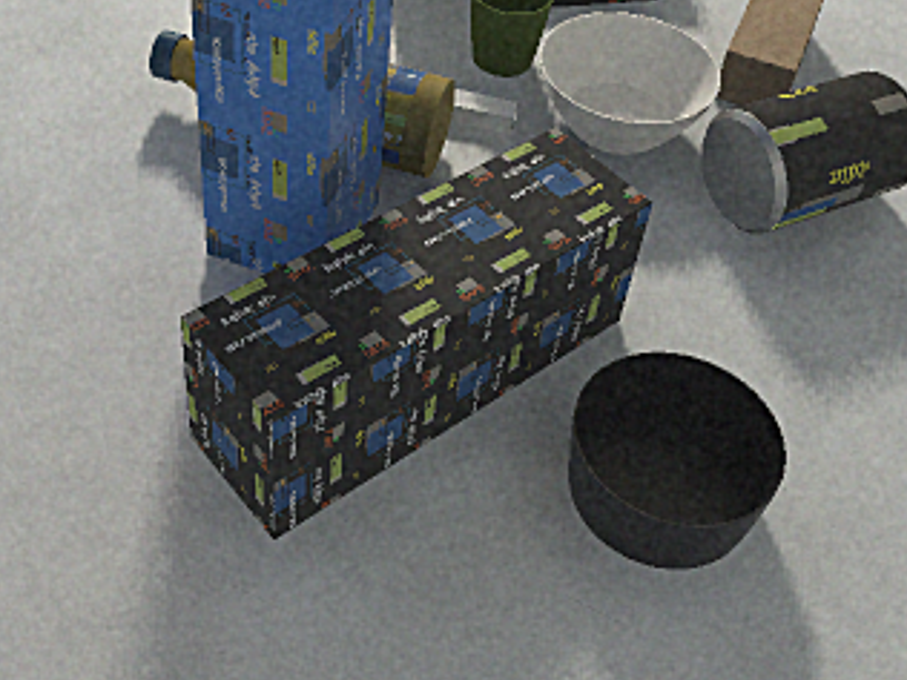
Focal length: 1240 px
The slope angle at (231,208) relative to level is 90 deg.
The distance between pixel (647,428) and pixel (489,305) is 120 millimeters.
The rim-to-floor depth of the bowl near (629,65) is 40 millimeters.
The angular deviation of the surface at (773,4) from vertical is 90 deg.
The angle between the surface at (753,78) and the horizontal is 90 deg.
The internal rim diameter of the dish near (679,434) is 95 millimeters.
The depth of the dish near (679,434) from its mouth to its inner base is 41 millimeters.
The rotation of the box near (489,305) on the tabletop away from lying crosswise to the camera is 40 deg.
